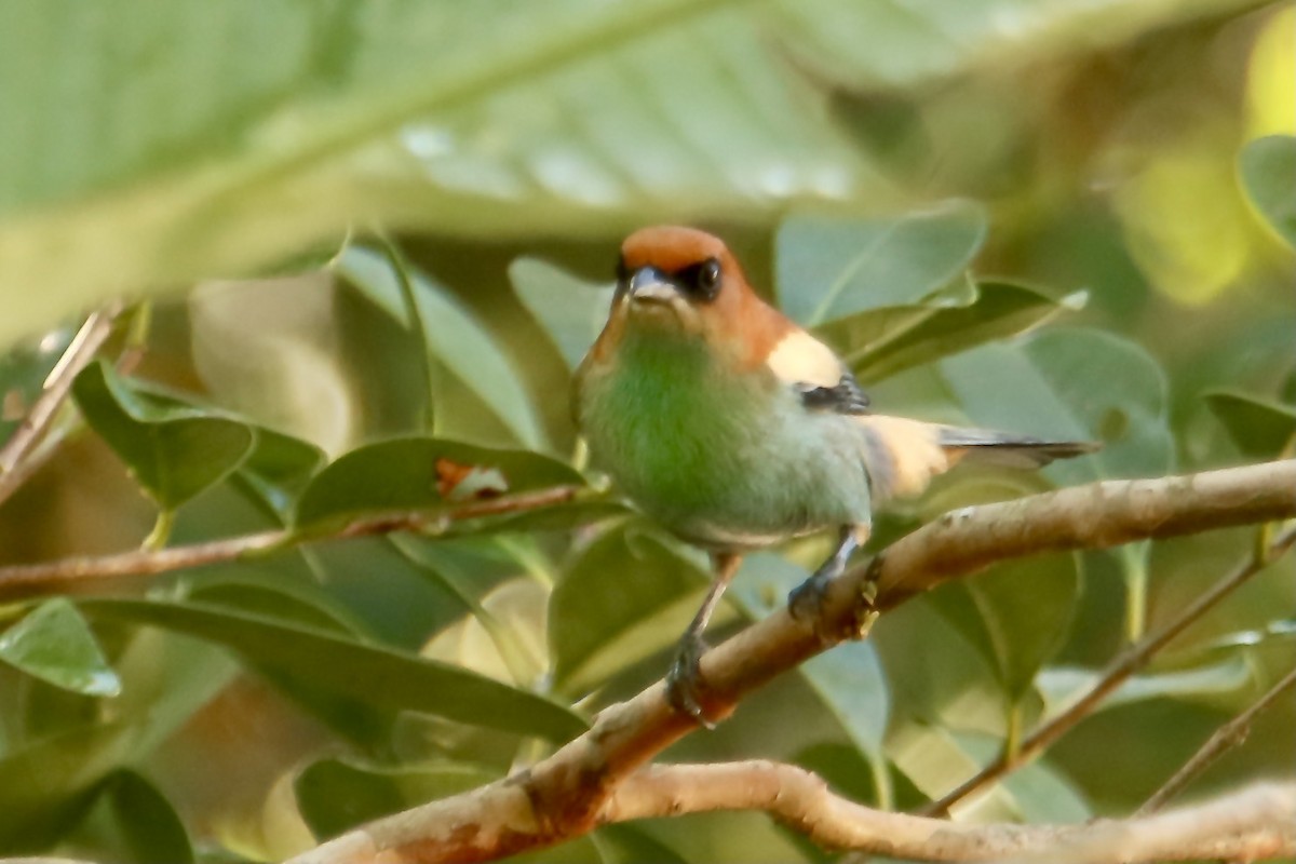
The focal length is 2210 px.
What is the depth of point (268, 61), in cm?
21.6
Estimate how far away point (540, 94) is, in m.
0.22
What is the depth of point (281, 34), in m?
0.22
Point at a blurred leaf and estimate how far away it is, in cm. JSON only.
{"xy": [356, 666], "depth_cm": 40.9}
